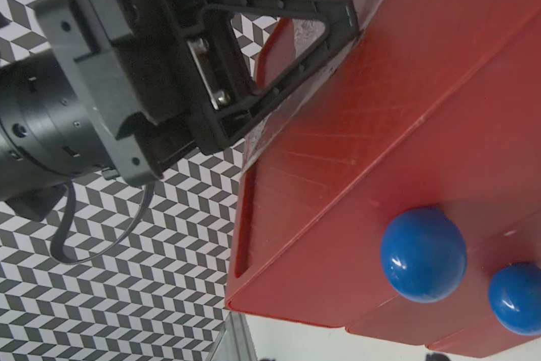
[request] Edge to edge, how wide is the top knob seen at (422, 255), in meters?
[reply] 0.029 meters
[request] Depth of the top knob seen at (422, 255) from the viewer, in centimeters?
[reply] 11.0 centimeters
